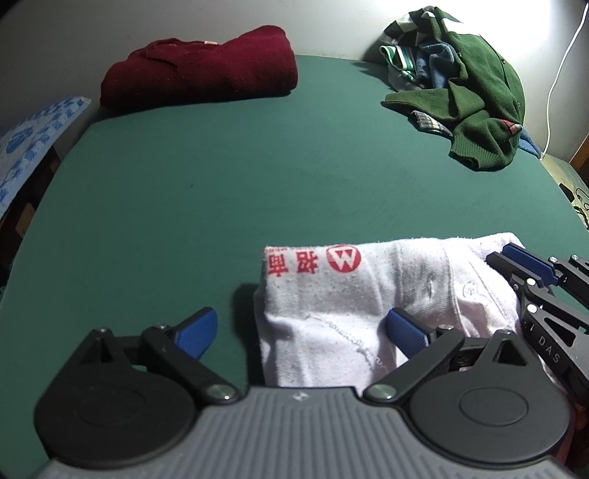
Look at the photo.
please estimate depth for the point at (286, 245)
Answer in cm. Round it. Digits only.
20
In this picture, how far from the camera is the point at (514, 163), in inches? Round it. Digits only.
13
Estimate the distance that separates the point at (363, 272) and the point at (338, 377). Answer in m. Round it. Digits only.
0.06
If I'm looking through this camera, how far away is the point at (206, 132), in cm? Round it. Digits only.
27
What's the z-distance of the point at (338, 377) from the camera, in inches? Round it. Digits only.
5
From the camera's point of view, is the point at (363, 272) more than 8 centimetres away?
Yes.
